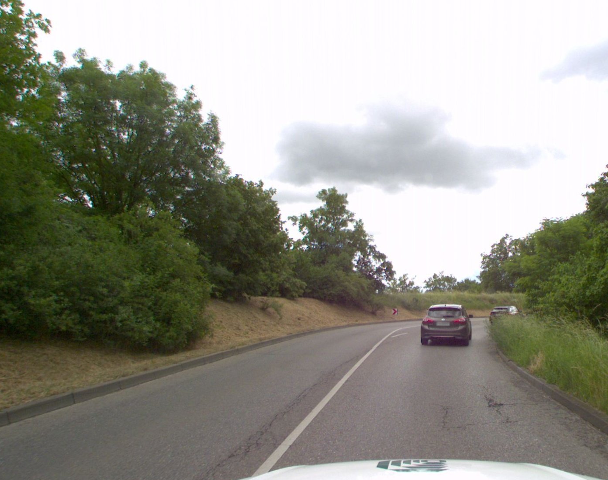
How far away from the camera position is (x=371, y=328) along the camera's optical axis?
24.4m

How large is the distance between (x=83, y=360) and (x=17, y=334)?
4.07 feet

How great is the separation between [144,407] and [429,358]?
23.5ft

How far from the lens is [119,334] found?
11.7 m

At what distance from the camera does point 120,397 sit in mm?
7321

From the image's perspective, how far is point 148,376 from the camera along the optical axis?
883 centimetres

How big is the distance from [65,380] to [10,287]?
2.51 meters

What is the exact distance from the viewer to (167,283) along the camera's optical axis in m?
13.7

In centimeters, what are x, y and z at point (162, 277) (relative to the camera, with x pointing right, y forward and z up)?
(-376, 1323, -112)

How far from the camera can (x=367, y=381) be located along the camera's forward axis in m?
7.83

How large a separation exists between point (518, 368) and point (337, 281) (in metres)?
26.3

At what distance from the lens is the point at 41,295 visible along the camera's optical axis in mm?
10177

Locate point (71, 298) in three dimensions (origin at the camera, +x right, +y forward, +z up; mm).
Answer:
(-4873, 10727, -1363)

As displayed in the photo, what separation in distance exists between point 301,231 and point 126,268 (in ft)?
94.8

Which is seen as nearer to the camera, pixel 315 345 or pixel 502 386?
pixel 502 386

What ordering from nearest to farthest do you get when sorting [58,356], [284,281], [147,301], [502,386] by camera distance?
[502,386], [58,356], [147,301], [284,281]

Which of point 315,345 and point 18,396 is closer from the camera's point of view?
point 18,396

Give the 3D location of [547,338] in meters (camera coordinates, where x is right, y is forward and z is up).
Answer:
(4.54, 7.00, -1.77)

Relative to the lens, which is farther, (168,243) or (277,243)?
(277,243)

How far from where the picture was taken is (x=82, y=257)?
36.3 feet

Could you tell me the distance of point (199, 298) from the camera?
45.4ft

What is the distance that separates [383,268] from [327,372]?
36286 mm

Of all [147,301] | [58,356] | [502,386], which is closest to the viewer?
[502,386]
